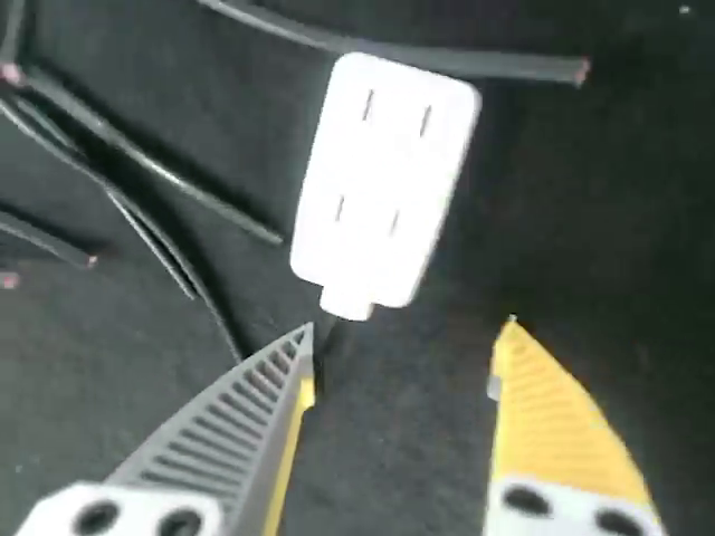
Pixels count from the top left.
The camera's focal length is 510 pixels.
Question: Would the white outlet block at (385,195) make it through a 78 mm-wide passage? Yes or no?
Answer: Yes.

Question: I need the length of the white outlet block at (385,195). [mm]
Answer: 61 mm.

